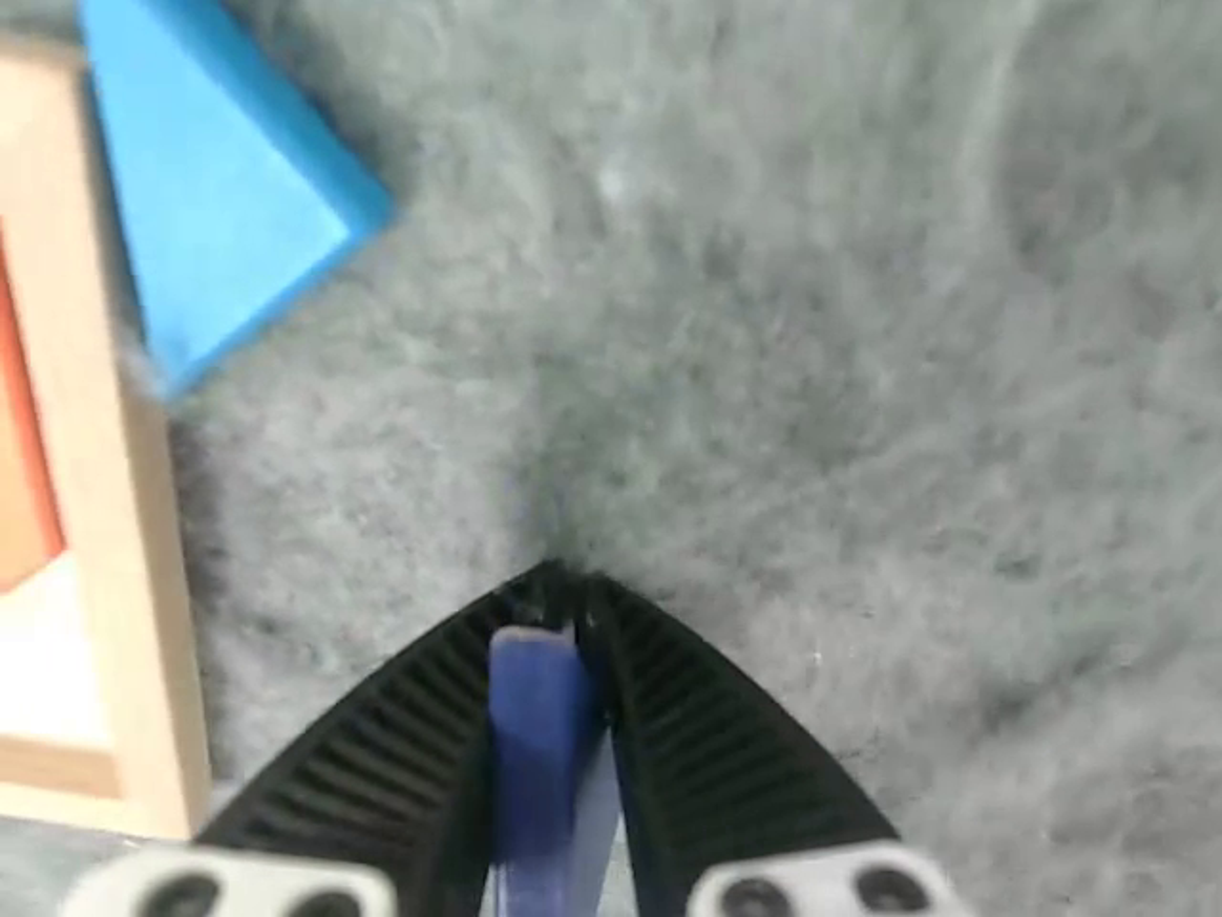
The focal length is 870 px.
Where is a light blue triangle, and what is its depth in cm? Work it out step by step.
Pixel: (210, 180)
Edges: (116, 199), (347, 149)
Size in the image = √((347 - 116)² + (199 - 149)²) = 236 px
Physical size ≈ 2.2 cm
Depth = focal length × physical size / size in the image = 870 × 2.2 / 236 = 8.1 cm
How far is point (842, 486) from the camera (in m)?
0.105
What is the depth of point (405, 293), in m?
0.094
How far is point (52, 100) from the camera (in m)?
0.076
